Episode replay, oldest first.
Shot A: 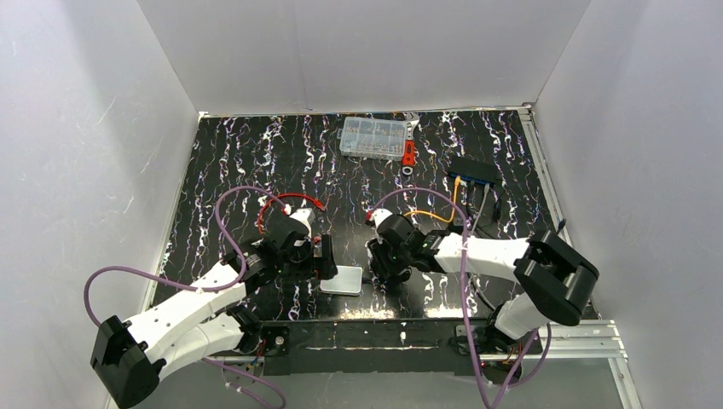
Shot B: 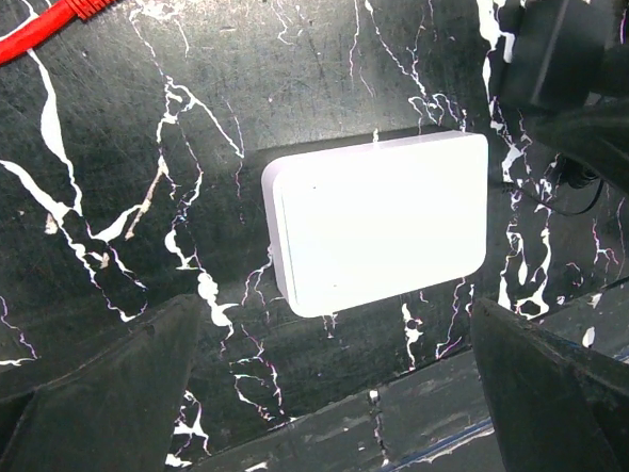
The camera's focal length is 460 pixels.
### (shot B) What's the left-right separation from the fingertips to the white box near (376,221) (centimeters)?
1.8 to the right

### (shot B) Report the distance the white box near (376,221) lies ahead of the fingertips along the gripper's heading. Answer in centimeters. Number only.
5.9

